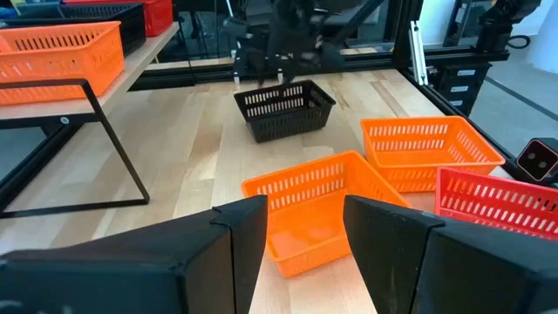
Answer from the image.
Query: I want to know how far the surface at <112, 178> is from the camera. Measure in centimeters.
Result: 44.5 centimeters.
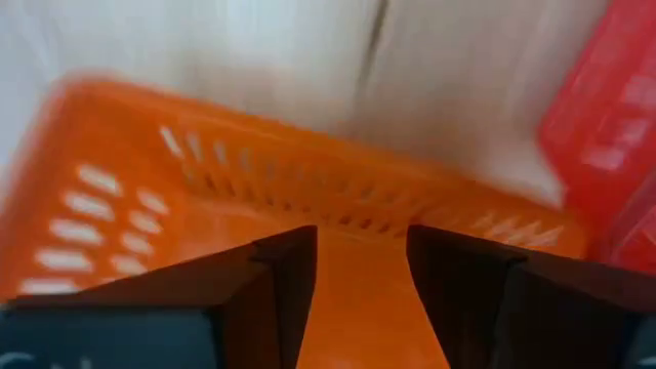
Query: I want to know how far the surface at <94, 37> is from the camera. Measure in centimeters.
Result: 10.8 centimeters.
